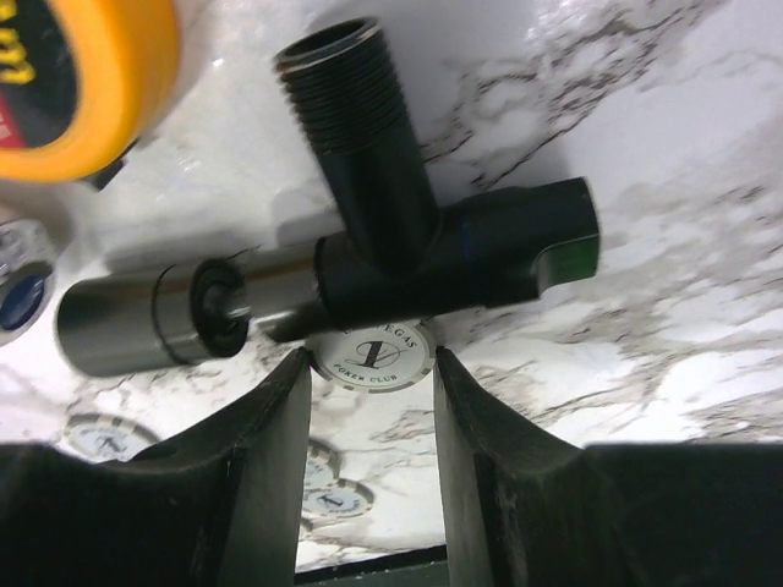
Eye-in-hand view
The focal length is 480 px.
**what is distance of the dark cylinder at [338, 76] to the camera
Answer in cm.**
about 7.6 centimetres

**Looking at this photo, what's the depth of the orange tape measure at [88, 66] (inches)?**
about 3.0 inches

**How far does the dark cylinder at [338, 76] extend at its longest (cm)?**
about 4.6 centimetres

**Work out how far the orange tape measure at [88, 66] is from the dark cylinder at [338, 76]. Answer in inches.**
about 1.6 inches

